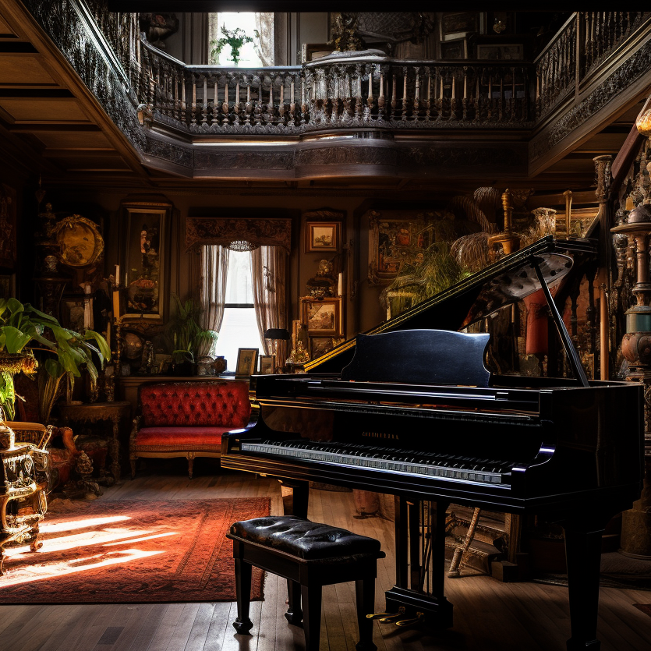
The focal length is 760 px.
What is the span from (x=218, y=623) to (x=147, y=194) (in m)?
6.57

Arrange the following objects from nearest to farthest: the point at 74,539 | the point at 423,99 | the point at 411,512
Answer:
the point at 411,512, the point at 74,539, the point at 423,99

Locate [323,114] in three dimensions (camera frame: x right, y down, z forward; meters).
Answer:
(-0.01, -2.29, 8.32)

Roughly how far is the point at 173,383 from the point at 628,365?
5.52 meters

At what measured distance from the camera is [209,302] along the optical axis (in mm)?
9445

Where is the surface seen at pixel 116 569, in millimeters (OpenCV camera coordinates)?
(-1309, 1529, 4752)

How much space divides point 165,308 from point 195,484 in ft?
7.85

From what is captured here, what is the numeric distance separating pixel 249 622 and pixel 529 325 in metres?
3.34

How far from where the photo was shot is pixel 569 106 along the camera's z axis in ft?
23.5

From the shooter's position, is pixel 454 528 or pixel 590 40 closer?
pixel 454 528

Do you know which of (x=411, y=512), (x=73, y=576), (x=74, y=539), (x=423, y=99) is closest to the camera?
(x=411, y=512)

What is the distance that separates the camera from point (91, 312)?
29.1ft

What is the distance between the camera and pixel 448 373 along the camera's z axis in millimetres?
3397

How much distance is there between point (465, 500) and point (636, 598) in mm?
1886

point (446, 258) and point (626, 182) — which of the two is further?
point (446, 258)

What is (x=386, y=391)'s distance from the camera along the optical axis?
3.38m

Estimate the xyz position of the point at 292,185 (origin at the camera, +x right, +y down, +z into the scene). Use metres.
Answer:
(-0.39, -1.67, 9.10)

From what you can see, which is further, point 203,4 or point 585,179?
point 585,179

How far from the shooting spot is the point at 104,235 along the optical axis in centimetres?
921

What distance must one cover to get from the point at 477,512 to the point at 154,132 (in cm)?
541

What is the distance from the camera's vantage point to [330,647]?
11.0 ft

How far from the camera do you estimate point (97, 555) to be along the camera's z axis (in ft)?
16.7

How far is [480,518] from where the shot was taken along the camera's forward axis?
15.8ft
